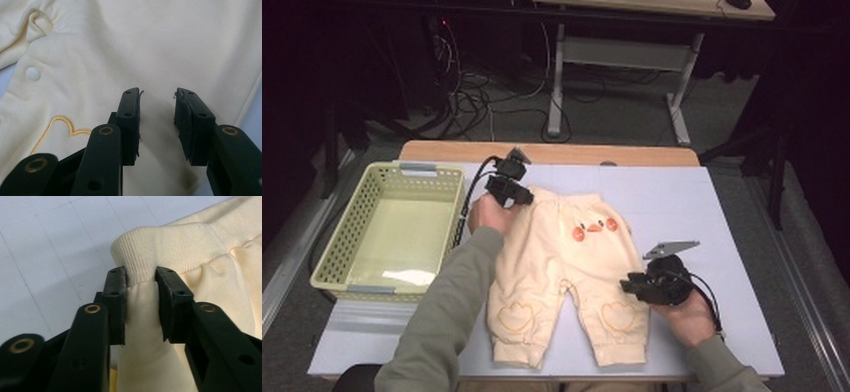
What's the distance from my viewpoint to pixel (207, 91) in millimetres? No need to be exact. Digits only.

127

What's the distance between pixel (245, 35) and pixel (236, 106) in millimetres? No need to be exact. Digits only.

65

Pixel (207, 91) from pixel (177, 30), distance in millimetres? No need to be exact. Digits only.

68

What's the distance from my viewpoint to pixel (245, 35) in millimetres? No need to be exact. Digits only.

139

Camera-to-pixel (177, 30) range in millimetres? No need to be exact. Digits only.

161

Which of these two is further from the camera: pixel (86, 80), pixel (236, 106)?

pixel (86, 80)

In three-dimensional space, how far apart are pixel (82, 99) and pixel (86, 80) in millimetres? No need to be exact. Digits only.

19

